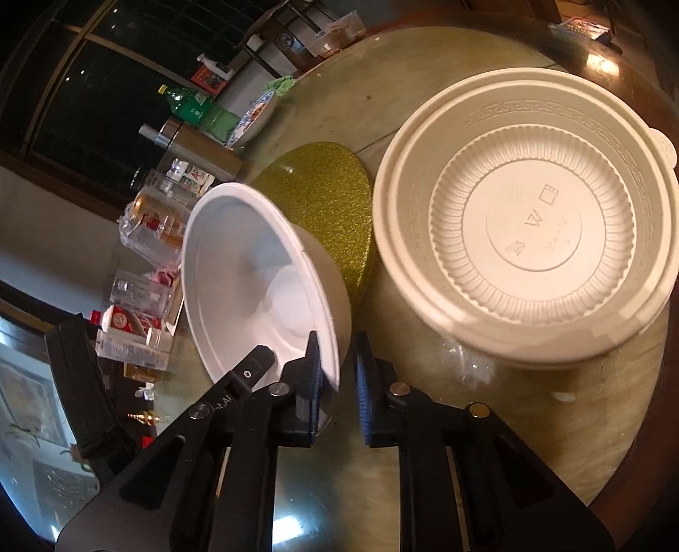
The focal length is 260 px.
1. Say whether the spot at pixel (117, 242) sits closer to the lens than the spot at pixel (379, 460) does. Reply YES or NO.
NO
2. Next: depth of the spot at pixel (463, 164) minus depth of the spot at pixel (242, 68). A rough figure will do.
about -0.93 meters
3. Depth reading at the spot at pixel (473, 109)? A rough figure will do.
about 0.11 meters
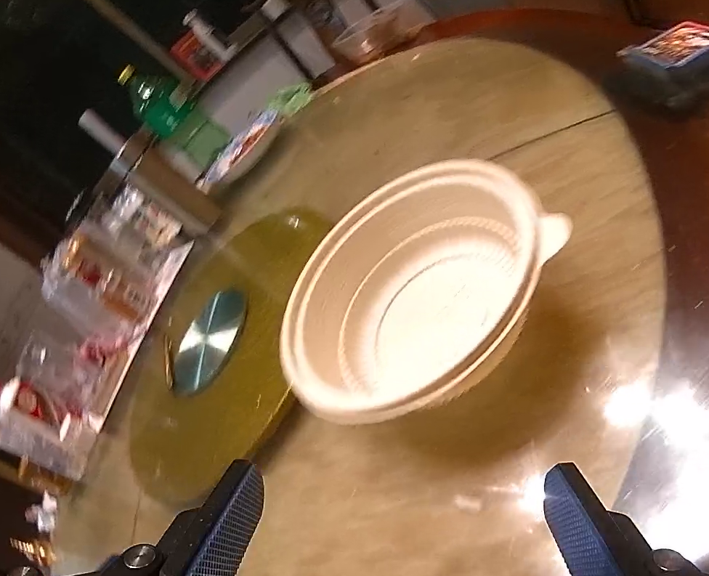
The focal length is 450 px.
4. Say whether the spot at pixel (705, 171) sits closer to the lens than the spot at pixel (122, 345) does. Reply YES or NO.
YES
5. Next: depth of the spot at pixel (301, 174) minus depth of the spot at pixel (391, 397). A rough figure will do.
about 0.41 meters
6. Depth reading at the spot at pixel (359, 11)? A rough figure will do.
about 1.25 meters
